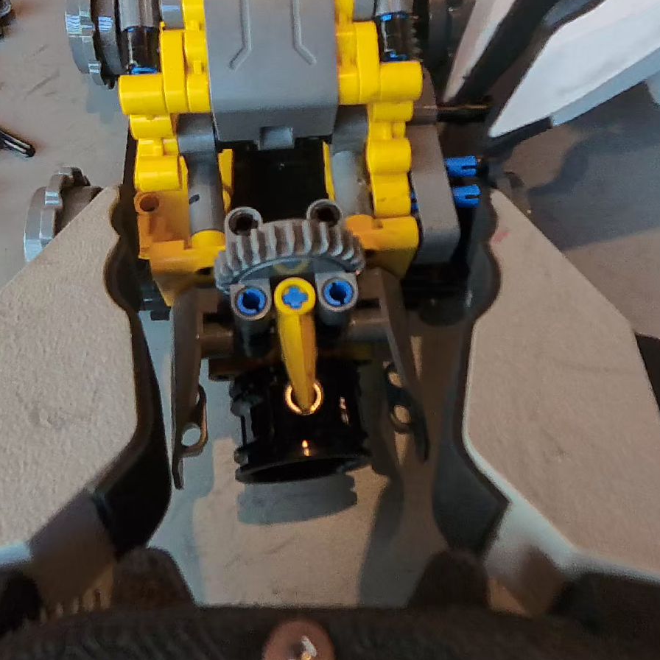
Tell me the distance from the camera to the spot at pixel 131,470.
about 0.072 m

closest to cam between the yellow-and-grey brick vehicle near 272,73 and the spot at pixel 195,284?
the yellow-and-grey brick vehicle near 272,73

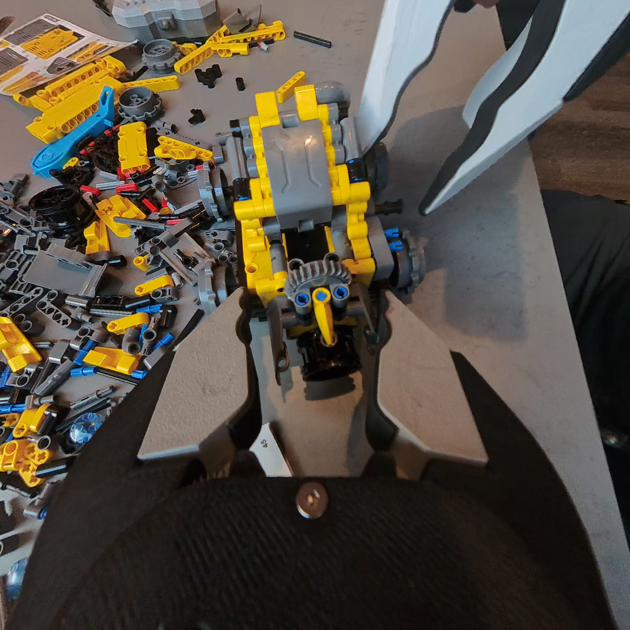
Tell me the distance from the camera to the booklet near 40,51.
about 0.301 m

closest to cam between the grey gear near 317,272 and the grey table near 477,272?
the grey gear

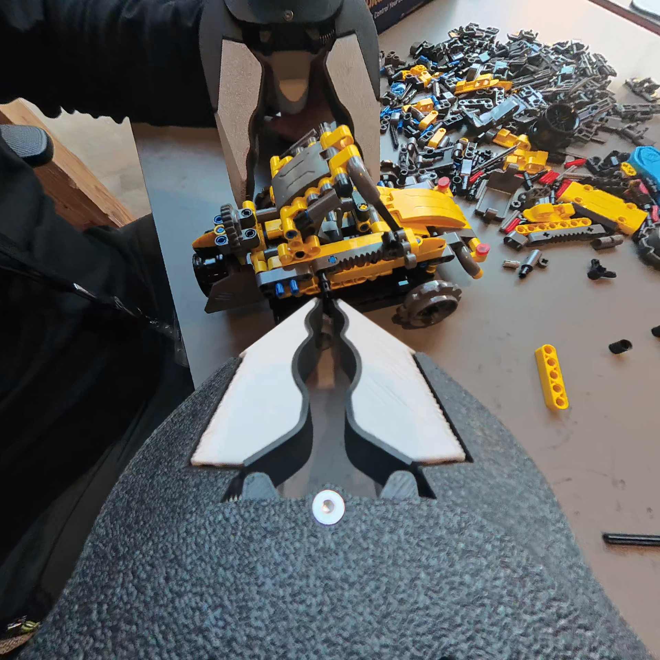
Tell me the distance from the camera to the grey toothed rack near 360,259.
about 0.148 m

